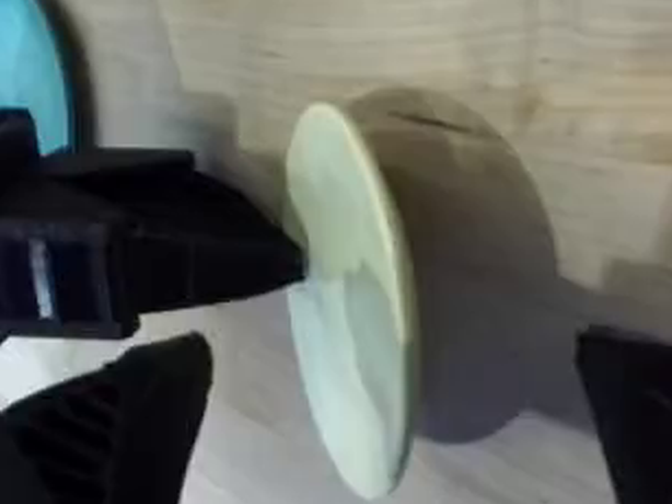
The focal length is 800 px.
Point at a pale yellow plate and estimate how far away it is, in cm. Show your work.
Pixel: (351, 303)
Edges: (330, 107), (373, 497)
Span in pixels = sqrt((373 - 330)**2 + (497 - 107)**2) = 392 px
Real span ~ 10.8 cm
Distance from the camera = focal length * real span / span in pixels = 800 * 10.8 / 392 = 22.0 cm
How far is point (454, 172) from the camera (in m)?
0.230
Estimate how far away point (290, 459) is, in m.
0.322
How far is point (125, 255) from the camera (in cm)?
23.4
